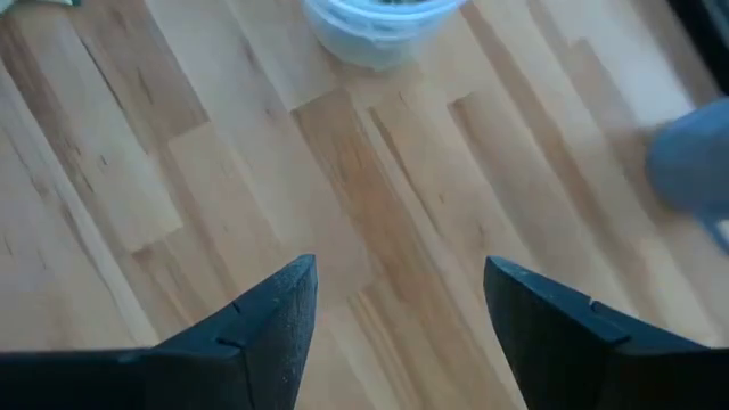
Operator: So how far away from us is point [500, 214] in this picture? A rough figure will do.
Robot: 24 centimeters.
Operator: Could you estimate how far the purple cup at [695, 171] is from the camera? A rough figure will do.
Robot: About 22 centimeters.
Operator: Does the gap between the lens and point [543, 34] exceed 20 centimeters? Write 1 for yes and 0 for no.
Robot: 1
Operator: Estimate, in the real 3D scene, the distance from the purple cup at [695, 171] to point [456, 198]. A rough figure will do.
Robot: Straight line: 14 centimeters.
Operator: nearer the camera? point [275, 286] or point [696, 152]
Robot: Closer: point [275, 286]
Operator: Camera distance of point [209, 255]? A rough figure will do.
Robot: 22 centimeters from the camera.
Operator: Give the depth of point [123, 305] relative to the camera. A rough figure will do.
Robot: Point [123, 305] sits about 22 centimeters away.
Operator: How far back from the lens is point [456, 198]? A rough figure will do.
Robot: It's roughly 24 centimeters from the lens.
